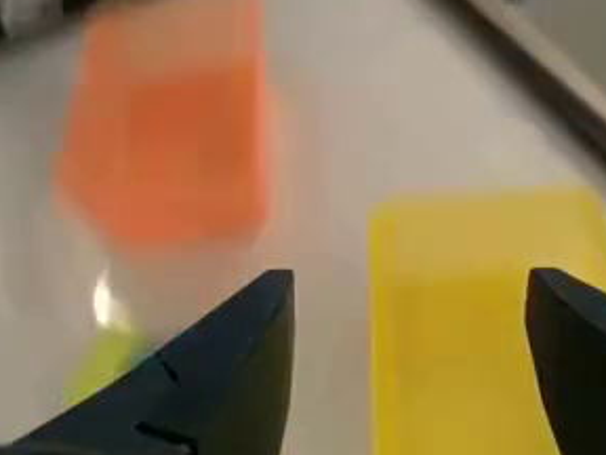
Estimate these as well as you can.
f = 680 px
Q: distance between the orange tray @ (x=167, y=114) and the yellow tray @ (x=493, y=331)? Use a full sentence.
Answer: Going straight from the orange tray @ (x=167, y=114) to the yellow tray @ (x=493, y=331) covers 29.0 centimetres.
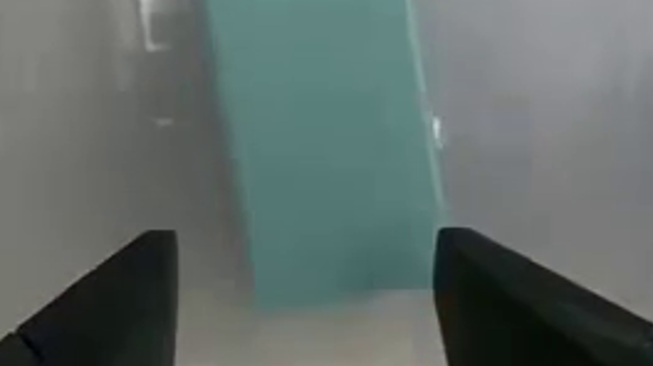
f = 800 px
Q: distance between the spot at (x=580, y=72) and the mint-teal bar block @ (x=305, y=80)? Use a full sentence.
Answer: Going straight from the spot at (x=580, y=72) to the mint-teal bar block @ (x=305, y=80) covers 4.8 centimetres.
